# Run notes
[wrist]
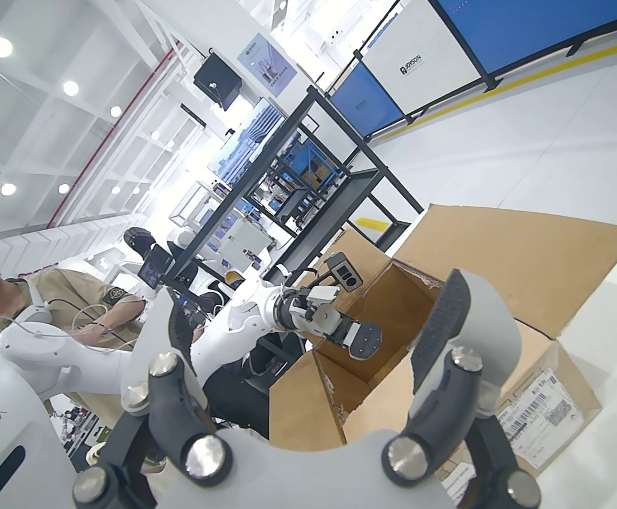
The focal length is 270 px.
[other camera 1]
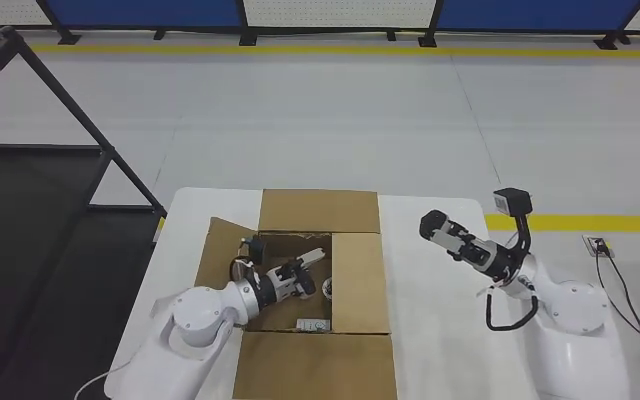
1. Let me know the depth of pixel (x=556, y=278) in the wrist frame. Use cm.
23.2 cm
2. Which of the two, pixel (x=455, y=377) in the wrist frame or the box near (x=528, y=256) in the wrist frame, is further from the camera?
the box near (x=528, y=256) in the wrist frame
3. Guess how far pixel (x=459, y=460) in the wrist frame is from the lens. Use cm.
23.5 cm
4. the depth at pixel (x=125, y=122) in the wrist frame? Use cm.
467.0 cm
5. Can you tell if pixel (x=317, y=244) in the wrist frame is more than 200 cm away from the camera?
no
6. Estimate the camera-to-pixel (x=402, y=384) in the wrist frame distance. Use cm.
29.4 cm
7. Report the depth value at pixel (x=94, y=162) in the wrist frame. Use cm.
471.5 cm
